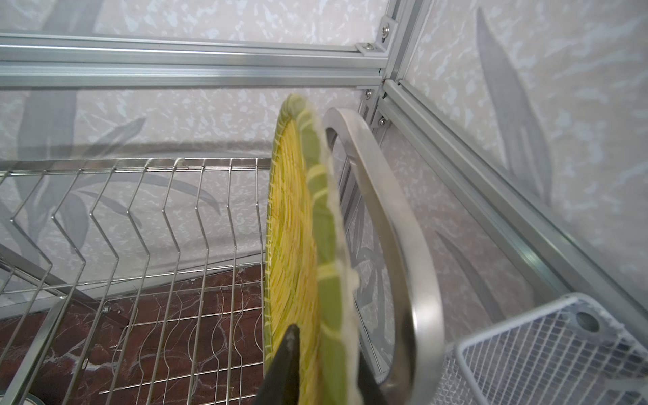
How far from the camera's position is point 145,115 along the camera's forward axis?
0.872ft

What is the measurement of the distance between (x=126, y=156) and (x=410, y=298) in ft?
1.189

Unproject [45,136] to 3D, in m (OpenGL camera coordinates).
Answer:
(-0.299, 0.071, -0.252)

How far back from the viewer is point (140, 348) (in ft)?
1.258

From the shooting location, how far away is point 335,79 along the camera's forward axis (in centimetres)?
26.3

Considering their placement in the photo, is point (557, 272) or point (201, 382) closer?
point (557, 272)

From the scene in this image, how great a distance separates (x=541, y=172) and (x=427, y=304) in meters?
0.169

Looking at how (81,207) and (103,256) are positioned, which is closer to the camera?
(81,207)

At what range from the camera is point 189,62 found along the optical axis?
216 millimetres

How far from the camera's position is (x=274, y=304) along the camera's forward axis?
0.598ft

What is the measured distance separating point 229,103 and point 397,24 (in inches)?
8.12

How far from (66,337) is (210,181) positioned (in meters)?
0.350

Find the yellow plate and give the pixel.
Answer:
[294,228]

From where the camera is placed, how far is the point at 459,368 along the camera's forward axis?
10.1 cm

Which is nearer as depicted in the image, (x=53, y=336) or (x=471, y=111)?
(x=471, y=111)

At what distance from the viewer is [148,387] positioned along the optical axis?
1.167ft

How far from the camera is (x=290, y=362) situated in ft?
0.236

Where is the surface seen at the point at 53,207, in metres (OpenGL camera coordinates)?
(-0.363, -0.004, -0.315)
